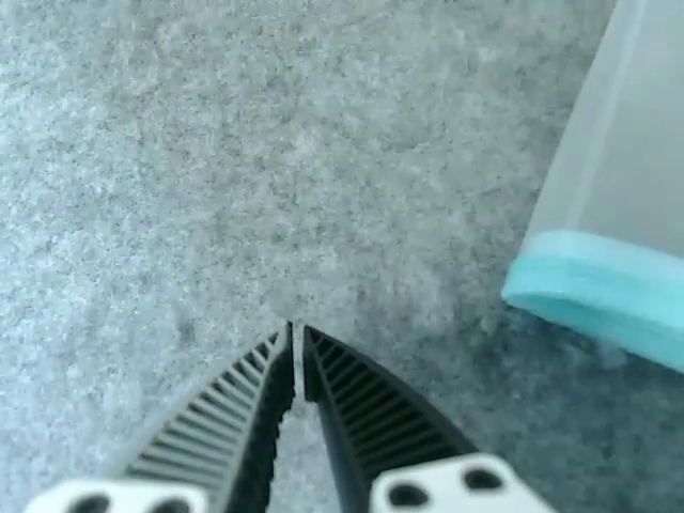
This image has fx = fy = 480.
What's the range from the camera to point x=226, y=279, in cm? The depth is 17.8 cm.
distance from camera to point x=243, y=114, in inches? Approximately 7.4 in.
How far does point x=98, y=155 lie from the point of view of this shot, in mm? About 201 mm.
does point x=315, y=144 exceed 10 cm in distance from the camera Yes
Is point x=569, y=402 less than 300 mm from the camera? Yes
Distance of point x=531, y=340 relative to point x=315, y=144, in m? It comes to 0.100 m.
